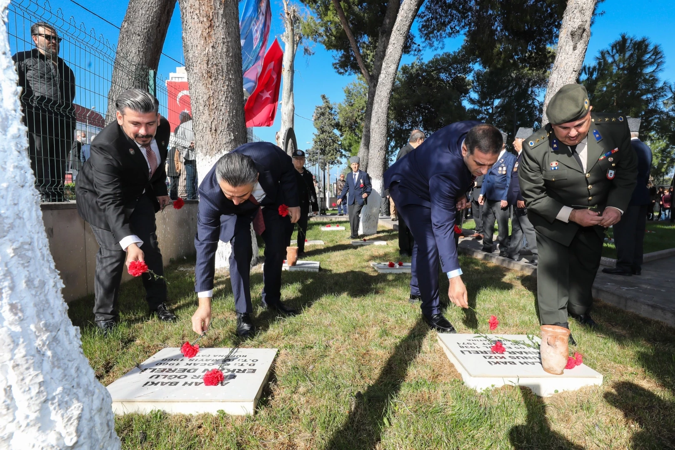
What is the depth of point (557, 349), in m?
2.562
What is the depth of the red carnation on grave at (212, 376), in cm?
244.7
